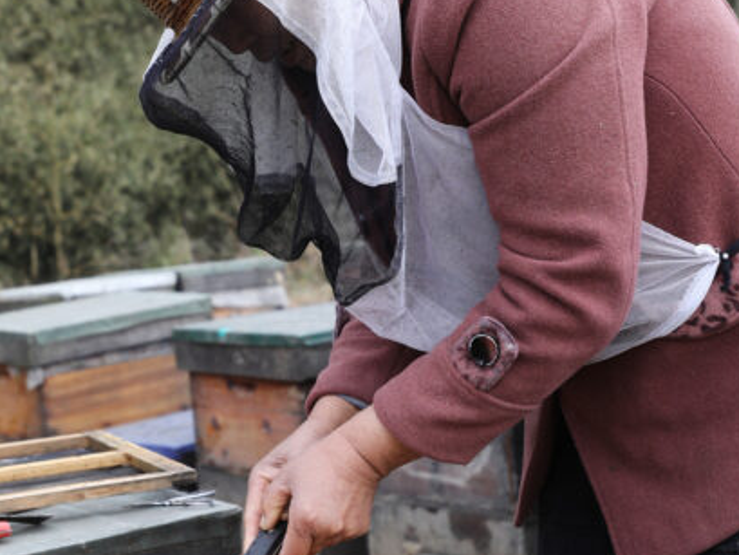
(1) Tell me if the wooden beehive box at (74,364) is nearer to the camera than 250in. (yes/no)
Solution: yes
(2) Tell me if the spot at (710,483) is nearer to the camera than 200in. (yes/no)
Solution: yes
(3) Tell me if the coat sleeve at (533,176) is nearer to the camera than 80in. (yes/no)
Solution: yes
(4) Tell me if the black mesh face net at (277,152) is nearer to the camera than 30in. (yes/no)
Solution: no
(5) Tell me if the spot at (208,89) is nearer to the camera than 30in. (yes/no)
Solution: no
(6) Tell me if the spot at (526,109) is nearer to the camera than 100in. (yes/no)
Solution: yes
